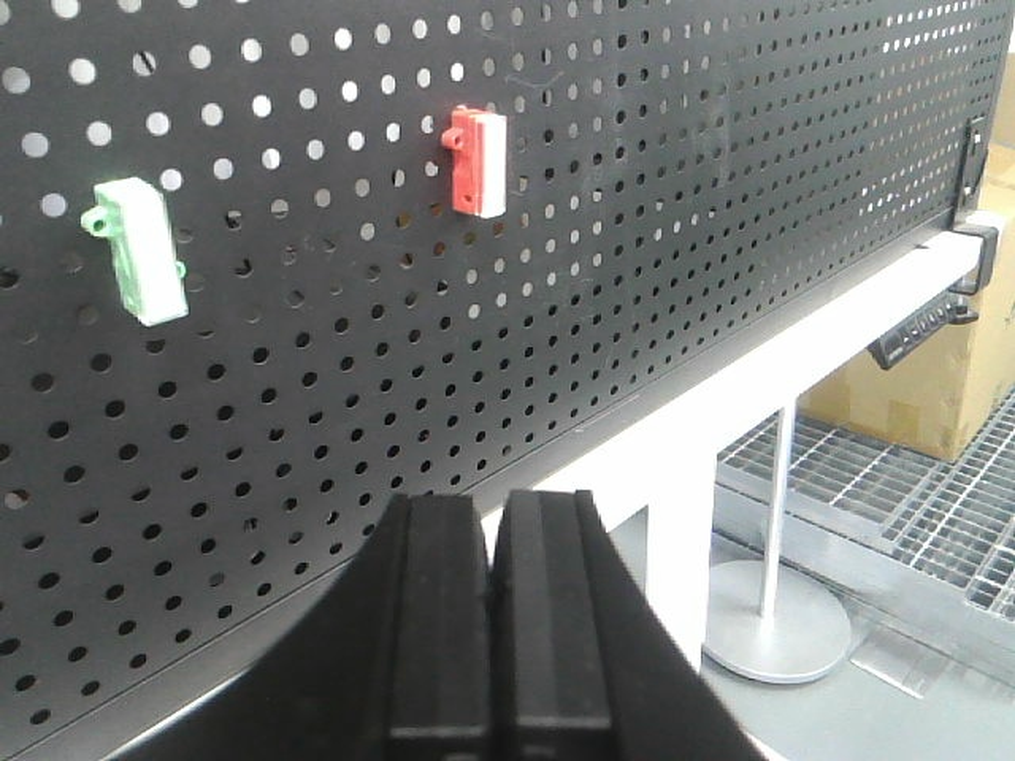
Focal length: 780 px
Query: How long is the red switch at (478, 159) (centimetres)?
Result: 3.8 cm
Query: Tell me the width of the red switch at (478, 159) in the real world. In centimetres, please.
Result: 2.0 cm
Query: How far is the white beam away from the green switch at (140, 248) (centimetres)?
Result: 45.5 cm
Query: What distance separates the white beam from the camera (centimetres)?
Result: 53.4 cm
